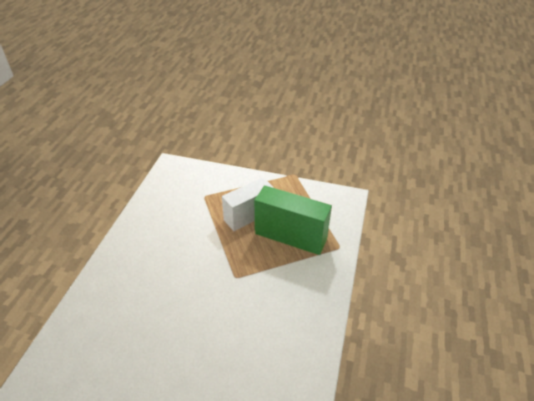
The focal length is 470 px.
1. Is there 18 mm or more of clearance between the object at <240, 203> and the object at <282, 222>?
Nope
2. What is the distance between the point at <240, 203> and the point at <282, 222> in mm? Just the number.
116
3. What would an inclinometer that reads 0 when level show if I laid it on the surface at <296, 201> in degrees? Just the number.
0
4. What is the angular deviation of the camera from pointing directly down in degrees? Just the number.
46
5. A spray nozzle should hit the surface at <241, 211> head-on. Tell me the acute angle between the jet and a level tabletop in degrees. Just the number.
0
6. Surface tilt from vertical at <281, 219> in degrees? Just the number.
0
